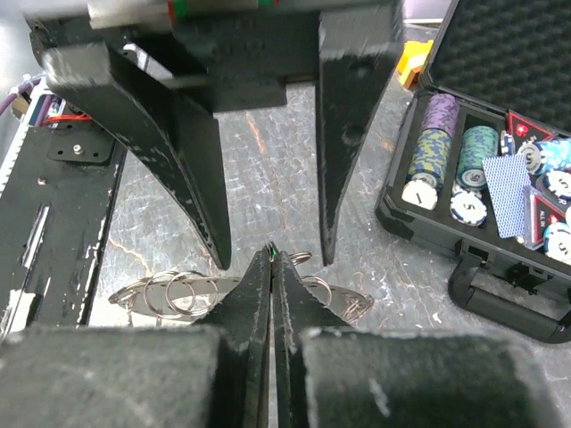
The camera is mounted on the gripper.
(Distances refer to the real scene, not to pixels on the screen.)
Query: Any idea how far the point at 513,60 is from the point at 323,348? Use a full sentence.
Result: A straight line from the point at 513,60 to the point at 323,348 would be 601 mm long.
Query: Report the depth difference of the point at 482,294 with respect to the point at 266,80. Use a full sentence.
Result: From the camera, the point at 482,294 is more distant than the point at 266,80 by 248 mm.
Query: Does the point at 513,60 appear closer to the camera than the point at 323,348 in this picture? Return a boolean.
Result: False
